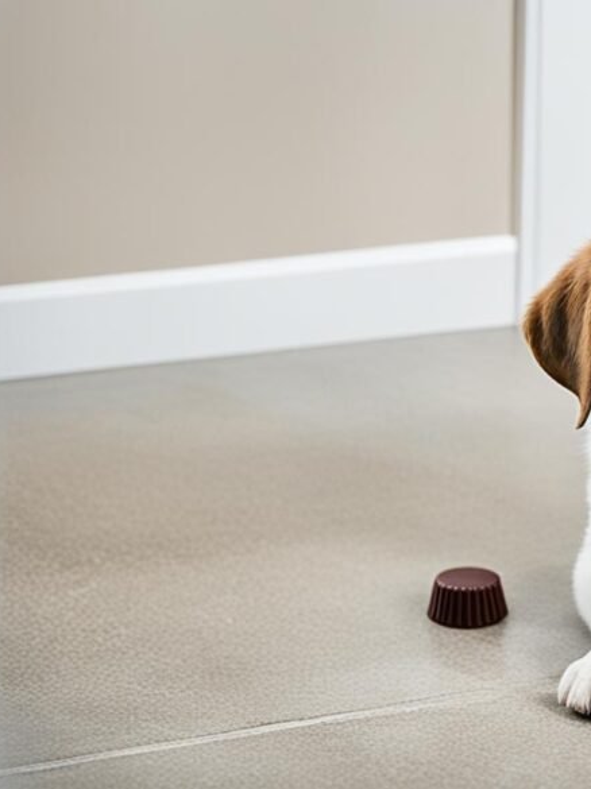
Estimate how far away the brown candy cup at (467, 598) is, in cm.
201.6
